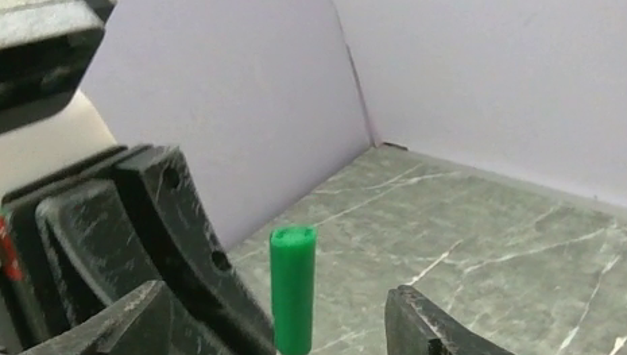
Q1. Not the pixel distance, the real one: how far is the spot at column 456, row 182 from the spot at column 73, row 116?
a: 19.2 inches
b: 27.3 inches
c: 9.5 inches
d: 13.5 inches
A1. b

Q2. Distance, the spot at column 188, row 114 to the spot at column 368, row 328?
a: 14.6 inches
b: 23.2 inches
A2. a

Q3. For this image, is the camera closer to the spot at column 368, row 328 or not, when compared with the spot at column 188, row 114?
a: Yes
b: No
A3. a

